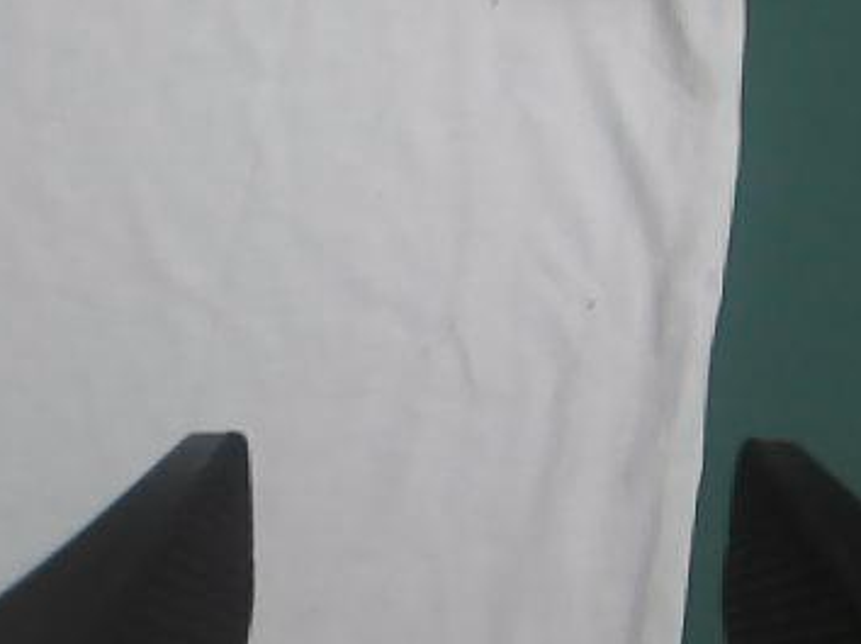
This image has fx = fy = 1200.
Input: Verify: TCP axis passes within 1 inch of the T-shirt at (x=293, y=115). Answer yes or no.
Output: No.
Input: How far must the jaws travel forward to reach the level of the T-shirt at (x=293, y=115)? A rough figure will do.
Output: Roughly 11 inches.
